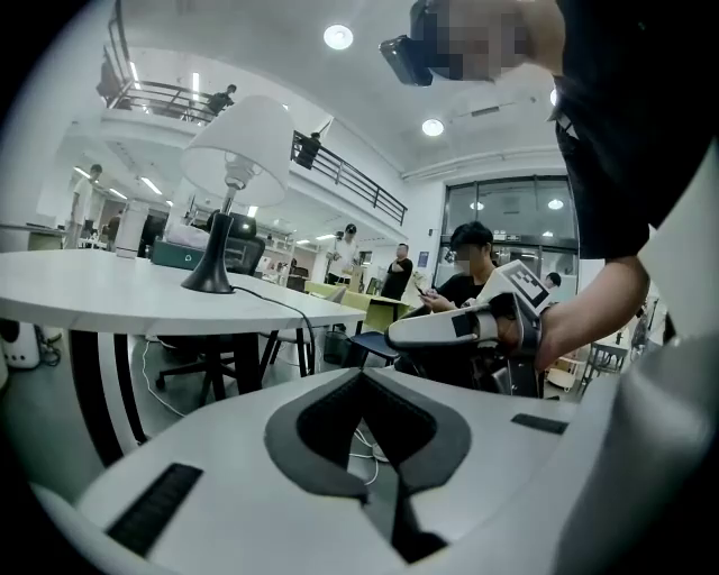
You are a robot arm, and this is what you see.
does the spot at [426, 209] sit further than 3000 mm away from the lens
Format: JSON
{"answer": true}
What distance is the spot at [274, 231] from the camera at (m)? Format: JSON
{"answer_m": 3.038}
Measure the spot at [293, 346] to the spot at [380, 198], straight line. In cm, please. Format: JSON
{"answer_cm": 433.1}
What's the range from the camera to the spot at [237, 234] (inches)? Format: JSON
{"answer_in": 40.4}
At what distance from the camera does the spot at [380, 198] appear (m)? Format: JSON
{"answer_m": 4.411}
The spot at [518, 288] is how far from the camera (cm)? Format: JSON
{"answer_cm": 13.2}
